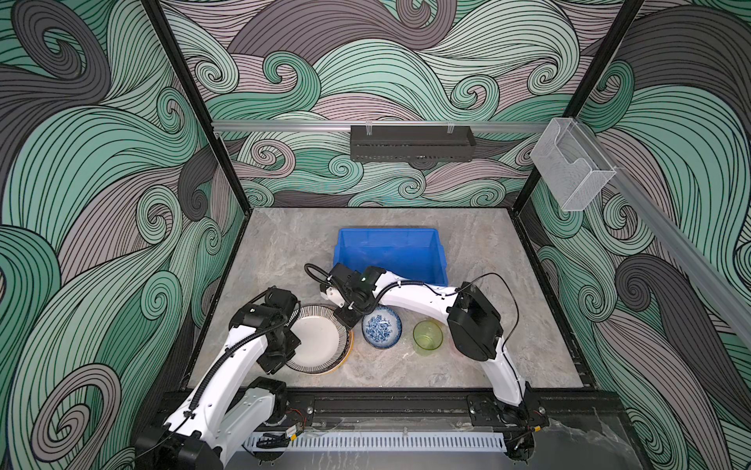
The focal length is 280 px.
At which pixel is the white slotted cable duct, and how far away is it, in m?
(481, 441), 0.712 m
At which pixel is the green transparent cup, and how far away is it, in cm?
(428, 335), 87.2 cm
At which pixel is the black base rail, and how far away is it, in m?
(565, 407), 0.761 m
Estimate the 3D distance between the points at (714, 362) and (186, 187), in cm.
134.3
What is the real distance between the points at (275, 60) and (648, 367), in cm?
127.8
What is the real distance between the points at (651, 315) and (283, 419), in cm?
94.5
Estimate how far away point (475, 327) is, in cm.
50.8
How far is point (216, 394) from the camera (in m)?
0.434
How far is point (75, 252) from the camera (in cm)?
54.6
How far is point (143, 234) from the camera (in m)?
0.713
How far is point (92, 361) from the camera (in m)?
0.581
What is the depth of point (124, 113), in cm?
64.9
